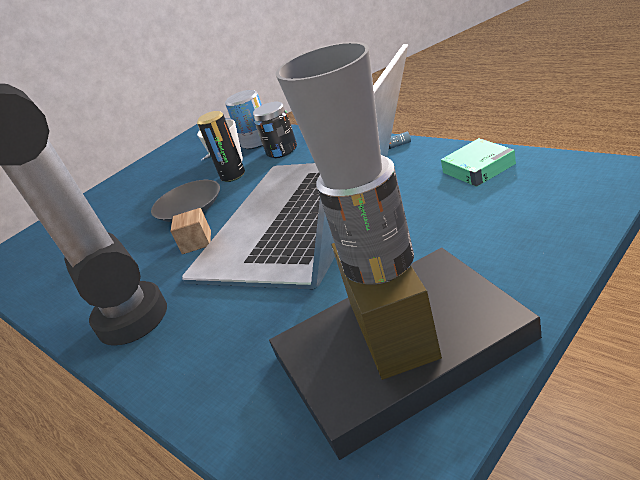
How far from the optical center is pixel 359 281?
0.56 metres

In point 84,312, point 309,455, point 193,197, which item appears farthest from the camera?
point 193,197

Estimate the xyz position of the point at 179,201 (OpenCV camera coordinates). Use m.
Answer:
(-0.275, -0.075, 1.122)

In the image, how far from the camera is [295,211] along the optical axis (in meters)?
0.95

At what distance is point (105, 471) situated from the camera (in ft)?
5.91

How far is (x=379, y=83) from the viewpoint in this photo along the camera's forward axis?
2.556ft

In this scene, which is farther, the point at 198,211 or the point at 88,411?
the point at 88,411

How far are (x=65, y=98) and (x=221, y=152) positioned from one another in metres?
2.63

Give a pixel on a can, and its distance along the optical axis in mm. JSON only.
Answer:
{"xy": [244, 117], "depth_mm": 1215}

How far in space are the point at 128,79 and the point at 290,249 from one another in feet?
9.72

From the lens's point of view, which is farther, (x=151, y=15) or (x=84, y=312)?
(x=151, y=15)

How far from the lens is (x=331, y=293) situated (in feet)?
2.53

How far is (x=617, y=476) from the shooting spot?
136.3cm

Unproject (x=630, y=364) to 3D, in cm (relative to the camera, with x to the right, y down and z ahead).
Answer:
(86.8, 34.8, 160.4)

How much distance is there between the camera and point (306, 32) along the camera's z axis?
384.4cm

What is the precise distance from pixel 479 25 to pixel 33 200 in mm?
4372

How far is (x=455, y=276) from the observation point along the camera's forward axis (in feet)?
2.24

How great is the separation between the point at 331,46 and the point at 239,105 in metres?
0.73
